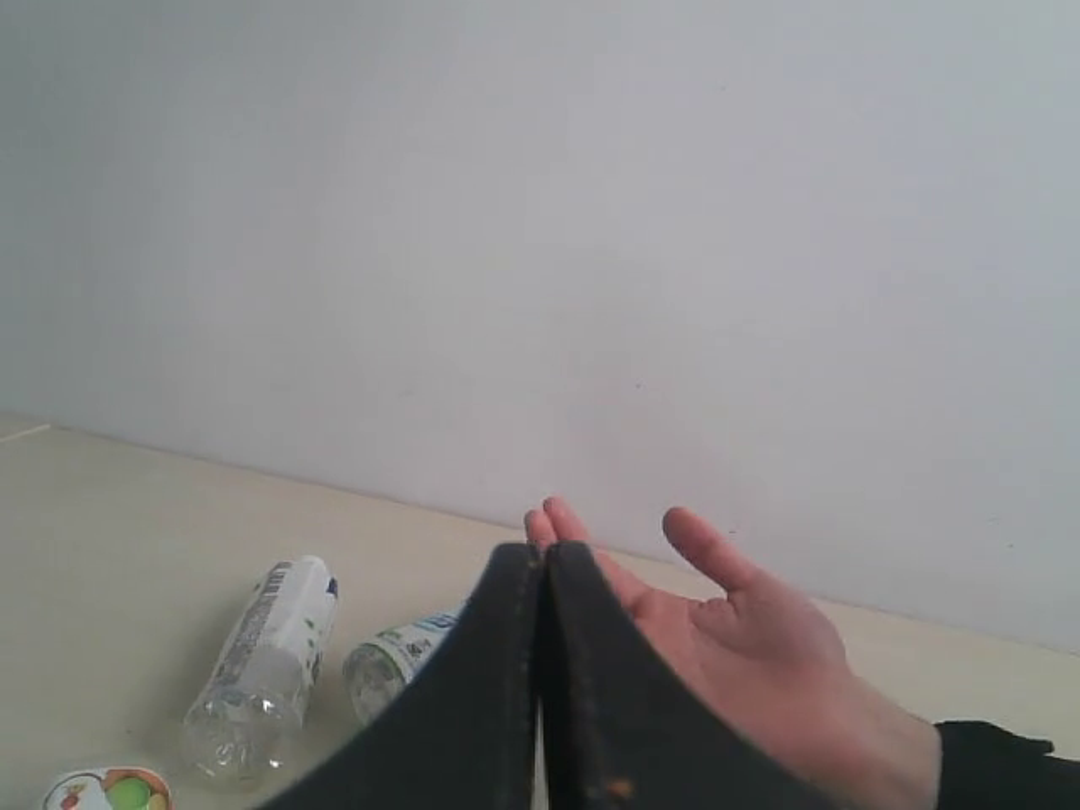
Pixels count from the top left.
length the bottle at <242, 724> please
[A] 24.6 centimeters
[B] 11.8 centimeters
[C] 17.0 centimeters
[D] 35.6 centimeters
C
